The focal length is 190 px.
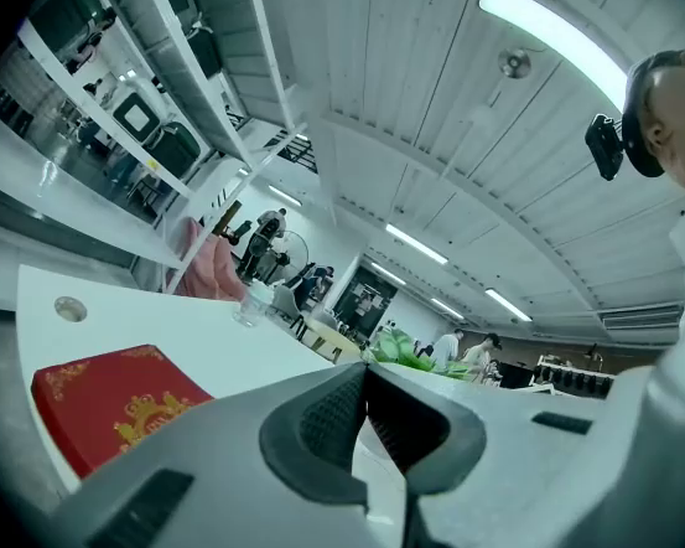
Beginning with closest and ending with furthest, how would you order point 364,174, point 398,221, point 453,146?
1. point 453,146
2. point 364,174
3. point 398,221

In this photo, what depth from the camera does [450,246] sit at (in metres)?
3.012

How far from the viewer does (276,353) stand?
56.7 cm

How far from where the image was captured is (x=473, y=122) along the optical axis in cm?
94.4

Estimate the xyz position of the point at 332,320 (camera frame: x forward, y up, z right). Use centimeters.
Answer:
(228.5, -57.5, -12.7)

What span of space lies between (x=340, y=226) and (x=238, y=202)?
2.402 meters

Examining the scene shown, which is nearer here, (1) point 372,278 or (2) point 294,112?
(2) point 294,112

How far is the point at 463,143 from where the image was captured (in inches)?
49.98

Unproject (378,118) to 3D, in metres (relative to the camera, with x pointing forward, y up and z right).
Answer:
(1.726, 1.762, 0.365)

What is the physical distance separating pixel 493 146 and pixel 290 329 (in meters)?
2.755

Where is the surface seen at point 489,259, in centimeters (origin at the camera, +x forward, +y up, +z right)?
(256.2, 23.9, 243.7)

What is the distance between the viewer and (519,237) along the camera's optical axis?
157.1 centimetres

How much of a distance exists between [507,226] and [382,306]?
335.7 centimetres

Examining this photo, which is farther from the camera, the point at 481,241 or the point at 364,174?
the point at 364,174

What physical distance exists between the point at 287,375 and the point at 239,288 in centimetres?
152.9

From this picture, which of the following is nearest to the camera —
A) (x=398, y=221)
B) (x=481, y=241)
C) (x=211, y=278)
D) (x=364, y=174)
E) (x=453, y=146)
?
(x=211, y=278)

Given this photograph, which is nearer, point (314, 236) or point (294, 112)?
point (294, 112)

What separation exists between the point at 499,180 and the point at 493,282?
7.731 ft

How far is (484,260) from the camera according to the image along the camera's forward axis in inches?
105.63

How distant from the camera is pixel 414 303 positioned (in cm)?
448.9

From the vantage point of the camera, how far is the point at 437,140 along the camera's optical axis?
1.515 meters

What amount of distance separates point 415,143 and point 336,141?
1262 millimetres

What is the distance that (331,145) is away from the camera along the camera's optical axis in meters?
2.521
